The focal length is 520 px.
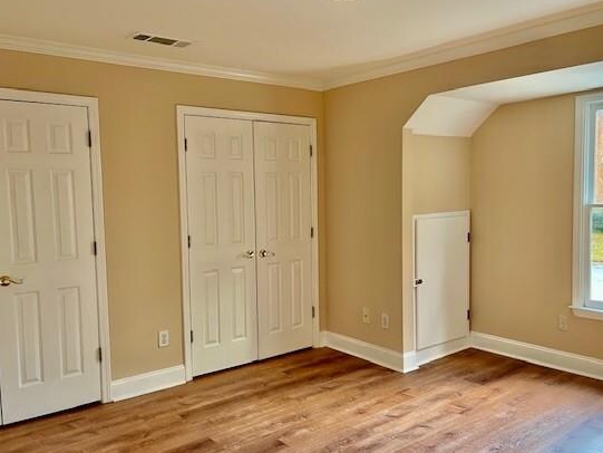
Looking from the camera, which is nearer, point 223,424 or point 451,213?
point 223,424

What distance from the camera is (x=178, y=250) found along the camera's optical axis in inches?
155

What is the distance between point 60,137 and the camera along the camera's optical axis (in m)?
3.39

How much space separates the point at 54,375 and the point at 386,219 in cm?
266

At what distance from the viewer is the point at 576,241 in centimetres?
388

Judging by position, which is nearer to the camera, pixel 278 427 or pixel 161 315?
pixel 278 427

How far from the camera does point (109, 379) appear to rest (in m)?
3.66

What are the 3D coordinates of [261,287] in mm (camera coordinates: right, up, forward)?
(-343, -520, 4427)

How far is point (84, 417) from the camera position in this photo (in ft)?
11.2

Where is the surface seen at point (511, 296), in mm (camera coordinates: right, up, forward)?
(1781, -592, 4344)

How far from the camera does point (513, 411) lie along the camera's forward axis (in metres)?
3.33

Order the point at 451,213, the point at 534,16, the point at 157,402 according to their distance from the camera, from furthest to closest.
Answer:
1. the point at 451,213
2. the point at 157,402
3. the point at 534,16

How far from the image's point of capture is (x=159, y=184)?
12.5 ft

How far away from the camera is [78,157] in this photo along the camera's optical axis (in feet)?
11.4

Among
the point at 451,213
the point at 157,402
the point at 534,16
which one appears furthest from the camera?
the point at 451,213

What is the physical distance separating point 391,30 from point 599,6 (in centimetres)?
111

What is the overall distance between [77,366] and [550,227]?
3.65 m

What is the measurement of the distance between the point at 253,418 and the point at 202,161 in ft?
6.31

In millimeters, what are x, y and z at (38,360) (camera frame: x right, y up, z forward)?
(-1712, -874, 3396)

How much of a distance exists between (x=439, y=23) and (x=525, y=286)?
233 cm

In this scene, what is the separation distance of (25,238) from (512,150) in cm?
369

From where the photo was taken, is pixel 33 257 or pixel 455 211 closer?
pixel 33 257

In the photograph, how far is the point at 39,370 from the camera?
134 inches
